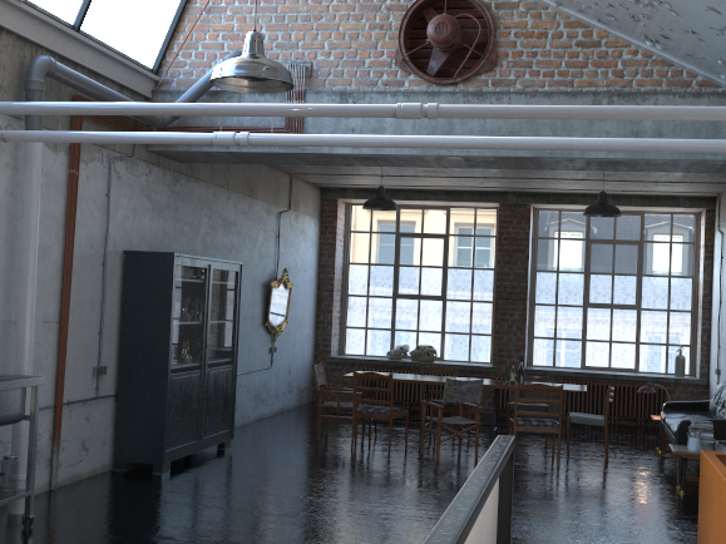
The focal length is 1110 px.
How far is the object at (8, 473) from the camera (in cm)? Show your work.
Endpoints: (10, 455), (9, 495)
Actual size: about 31.8 cm
Apparent size = sqrt((10 - 9)^2 + (495 - 455)^2) = 40 px
Distance from the camera = focal length * actual size / apparent size = 1110 * 31.8 / 40 = 882.5 cm
